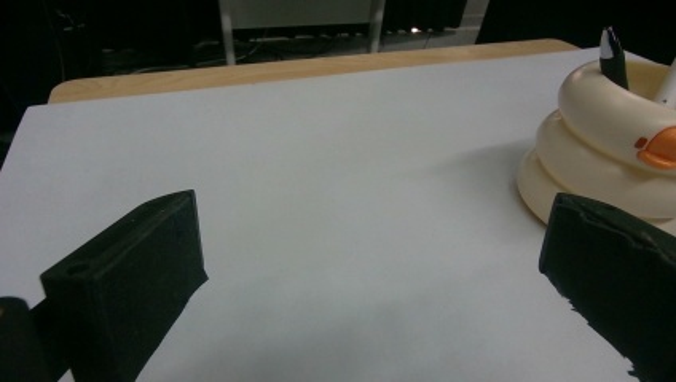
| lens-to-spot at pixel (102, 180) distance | 9.6 in |
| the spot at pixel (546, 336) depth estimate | 7.3 in |
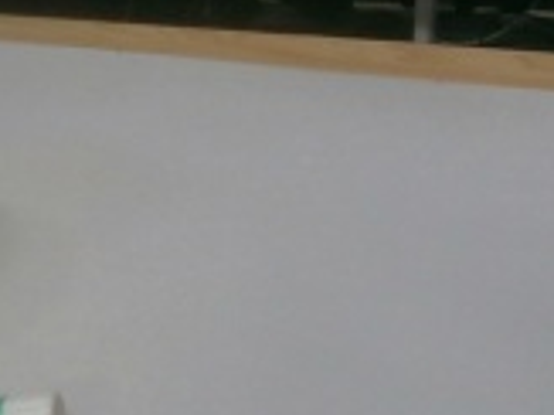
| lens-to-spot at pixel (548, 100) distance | 15.1 in |
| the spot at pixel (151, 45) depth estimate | 21.0 in |
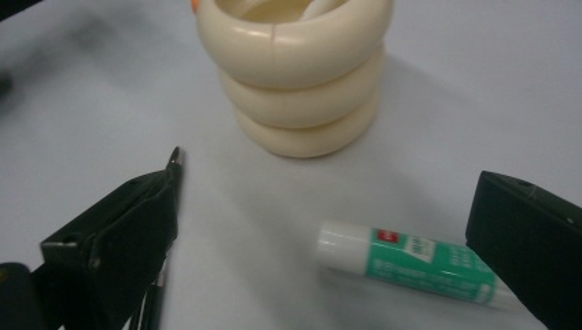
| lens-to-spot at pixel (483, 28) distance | 9.9 in |
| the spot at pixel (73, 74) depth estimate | 11.7 in |
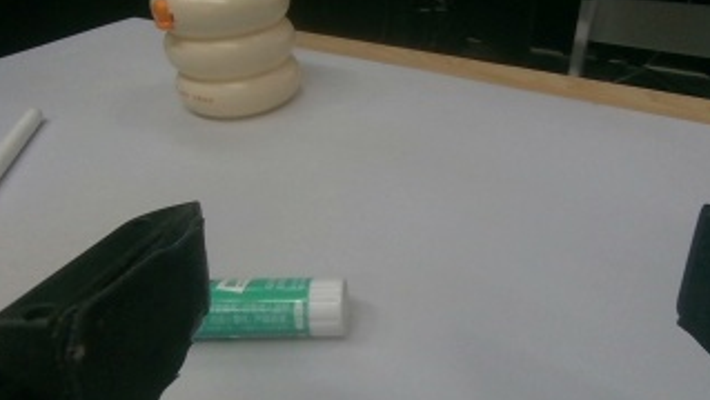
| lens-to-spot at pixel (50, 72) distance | 20.5 in |
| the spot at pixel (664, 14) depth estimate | 55.0 in |
